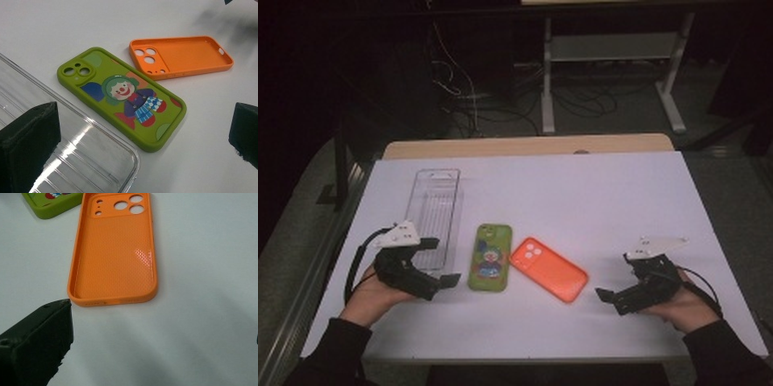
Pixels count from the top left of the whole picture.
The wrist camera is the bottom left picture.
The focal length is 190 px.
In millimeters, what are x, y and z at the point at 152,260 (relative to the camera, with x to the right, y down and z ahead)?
(21, -26, 168)

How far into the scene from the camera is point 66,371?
0.139 metres

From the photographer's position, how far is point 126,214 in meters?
0.212

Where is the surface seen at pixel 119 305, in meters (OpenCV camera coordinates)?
(-0.007, 0.013, 0.159)

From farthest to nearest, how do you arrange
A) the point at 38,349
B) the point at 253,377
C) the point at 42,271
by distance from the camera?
1. the point at 42,271
2. the point at 253,377
3. the point at 38,349

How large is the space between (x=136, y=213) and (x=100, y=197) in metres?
0.053

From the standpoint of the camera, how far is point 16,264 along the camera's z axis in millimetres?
202

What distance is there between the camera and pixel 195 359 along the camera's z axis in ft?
0.416

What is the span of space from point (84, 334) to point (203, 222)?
0.522ft

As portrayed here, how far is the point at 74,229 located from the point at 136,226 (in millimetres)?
69

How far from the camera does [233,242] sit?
17.2 centimetres

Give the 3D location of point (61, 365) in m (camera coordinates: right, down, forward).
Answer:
(-0.048, 0.055, 0.142)

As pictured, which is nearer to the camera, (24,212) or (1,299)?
(1,299)

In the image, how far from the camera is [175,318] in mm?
144

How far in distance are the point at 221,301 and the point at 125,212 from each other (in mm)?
141

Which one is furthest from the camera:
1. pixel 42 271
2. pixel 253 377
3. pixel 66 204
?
pixel 66 204

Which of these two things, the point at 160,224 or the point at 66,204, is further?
the point at 66,204

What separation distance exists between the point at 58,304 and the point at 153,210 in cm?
17.2

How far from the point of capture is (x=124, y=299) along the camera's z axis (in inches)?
6.02

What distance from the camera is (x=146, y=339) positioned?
0.140 m

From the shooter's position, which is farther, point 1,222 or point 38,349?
point 1,222

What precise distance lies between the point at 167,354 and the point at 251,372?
0.055 meters

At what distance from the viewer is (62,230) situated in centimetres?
21.8
